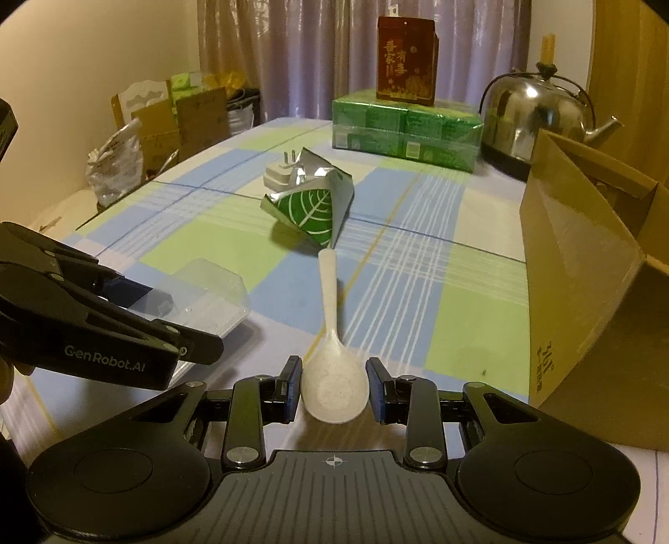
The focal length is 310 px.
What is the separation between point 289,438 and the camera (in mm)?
161

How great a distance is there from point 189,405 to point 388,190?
0.390m

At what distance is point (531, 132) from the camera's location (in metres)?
0.436

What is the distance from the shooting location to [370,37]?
1133mm

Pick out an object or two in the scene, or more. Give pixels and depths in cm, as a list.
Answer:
- steel kettle (531, 112): 41.6 cm
- white spoon (330, 301): 20.1 cm

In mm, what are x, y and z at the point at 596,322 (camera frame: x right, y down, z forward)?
(127, 16, 110)

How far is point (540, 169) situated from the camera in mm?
281

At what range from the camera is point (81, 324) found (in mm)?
77

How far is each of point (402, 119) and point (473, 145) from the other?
0.128 metres

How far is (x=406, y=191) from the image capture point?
0.405 meters

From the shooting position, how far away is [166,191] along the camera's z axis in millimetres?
421

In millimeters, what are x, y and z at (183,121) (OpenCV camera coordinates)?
(-584, -649, 992)

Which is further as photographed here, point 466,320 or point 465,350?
point 466,320

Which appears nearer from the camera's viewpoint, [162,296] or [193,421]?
[193,421]

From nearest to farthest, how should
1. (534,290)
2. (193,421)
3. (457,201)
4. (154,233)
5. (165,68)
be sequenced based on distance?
1. (193,421)
2. (534,290)
3. (154,233)
4. (457,201)
5. (165,68)

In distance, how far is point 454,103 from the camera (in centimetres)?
54.4

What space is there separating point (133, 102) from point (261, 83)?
699 mm

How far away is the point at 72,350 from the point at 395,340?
0.634 ft
